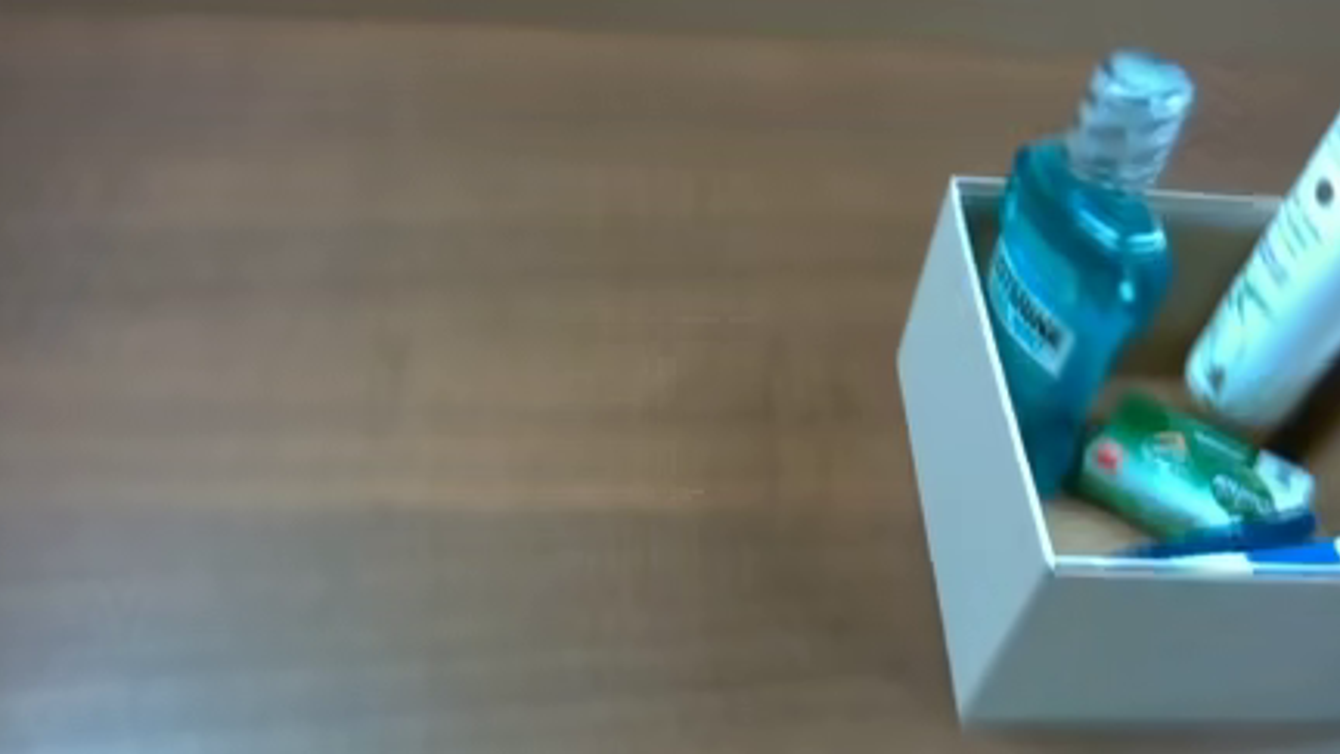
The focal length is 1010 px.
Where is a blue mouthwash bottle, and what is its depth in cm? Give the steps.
Location: (1077, 277)
Edge pixels: (994, 252), (1164, 290)
Size in pixels = sqrt((1164 - 994)**2 + (290 - 252)**2) = 174 px
Real size ~ 6.4 cm
Distance = focal length * real size / size in pixels = 1010 * 6.4 / 174 = 37.1 cm
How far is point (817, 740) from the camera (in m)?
0.357
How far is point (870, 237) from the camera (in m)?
0.529
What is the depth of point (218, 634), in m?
0.357
